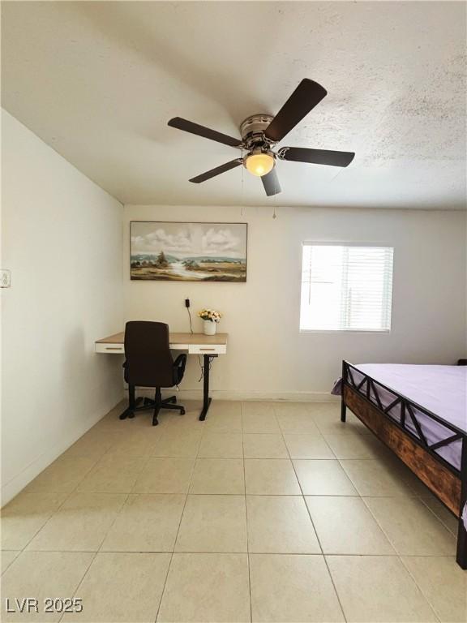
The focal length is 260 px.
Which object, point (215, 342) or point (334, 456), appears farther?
point (215, 342)

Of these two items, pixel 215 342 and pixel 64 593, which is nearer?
pixel 64 593

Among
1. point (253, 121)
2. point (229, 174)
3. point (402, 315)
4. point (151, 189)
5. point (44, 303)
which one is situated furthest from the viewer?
point (402, 315)

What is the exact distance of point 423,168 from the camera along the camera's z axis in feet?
7.58

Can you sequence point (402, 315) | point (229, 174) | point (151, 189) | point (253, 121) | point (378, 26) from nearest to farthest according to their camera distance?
1. point (378, 26)
2. point (253, 121)
3. point (229, 174)
4. point (151, 189)
5. point (402, 315)

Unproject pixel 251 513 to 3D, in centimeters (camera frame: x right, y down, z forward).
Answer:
(12, 130, 166)

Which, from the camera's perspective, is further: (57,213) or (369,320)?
(369,320)

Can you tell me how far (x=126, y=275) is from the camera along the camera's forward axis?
3477 millimetres

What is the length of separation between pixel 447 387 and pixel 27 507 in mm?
3262

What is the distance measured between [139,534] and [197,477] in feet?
1.83

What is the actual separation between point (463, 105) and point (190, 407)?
3.55 meters

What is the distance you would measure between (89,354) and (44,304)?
2.73 feet

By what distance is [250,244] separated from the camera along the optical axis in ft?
11.3

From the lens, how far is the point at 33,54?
127 centimetres

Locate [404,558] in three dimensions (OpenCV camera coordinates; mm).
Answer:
(918, 1328, 1389)

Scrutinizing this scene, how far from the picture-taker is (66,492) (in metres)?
1.82

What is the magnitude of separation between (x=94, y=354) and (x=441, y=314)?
4378 millimetres

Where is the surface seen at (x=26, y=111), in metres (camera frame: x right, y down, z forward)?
(-1.34, -1.29, 1.67)

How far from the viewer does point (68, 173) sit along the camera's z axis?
2324 millimetres

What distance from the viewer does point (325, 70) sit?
1324 millimetres

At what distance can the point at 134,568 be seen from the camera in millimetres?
1308

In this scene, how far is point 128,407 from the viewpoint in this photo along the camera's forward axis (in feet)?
10.3

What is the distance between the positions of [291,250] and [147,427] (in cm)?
275
